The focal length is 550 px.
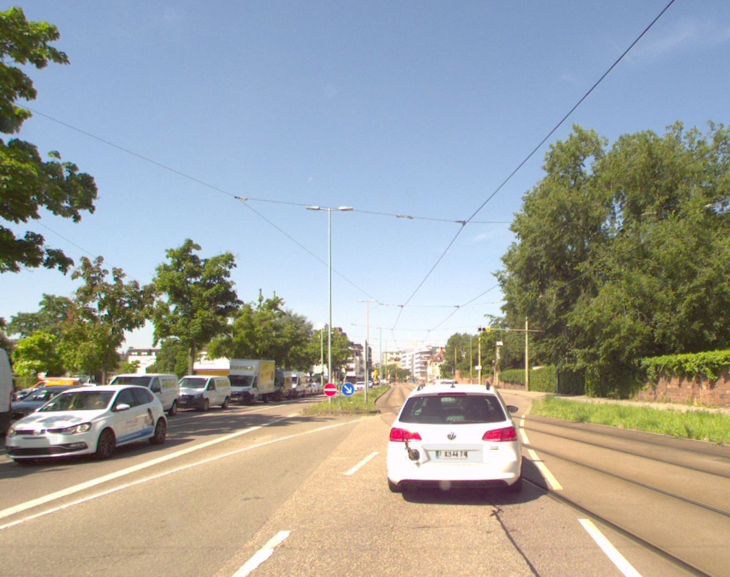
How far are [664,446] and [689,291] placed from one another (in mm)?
22150

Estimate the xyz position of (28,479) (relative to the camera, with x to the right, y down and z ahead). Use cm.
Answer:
(-518, 298, 885)

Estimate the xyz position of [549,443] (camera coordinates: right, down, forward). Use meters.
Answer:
(4.16, 3.40, 11.58)

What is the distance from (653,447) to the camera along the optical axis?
10.4 metres

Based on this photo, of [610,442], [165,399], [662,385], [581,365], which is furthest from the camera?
[581,365]

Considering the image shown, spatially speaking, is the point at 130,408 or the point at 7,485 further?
the point at 130,408

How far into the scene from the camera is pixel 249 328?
145 feet

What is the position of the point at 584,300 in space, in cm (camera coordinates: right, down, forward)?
(1416, 80, 3421)

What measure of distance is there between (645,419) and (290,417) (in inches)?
507

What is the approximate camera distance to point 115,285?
87.2 ft

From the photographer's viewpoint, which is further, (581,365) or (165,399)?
(581,365)

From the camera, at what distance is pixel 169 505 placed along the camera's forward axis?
21.6ft

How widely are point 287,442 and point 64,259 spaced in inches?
463

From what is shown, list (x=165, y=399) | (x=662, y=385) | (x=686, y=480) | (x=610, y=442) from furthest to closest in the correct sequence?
(x=662, y=385)
(x=165, y=399)
(x=610, y=442)
(x=686, y=480)

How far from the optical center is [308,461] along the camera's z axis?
9.91 meters

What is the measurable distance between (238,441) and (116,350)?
51.1 feet

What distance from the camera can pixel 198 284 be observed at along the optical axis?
36190 mm

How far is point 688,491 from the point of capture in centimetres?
619

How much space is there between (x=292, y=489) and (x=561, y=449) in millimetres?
6079

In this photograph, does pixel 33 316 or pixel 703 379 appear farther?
pixel 33 316

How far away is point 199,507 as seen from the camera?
254 inches

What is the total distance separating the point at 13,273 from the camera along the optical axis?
72.7ft

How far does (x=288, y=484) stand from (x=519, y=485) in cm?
328
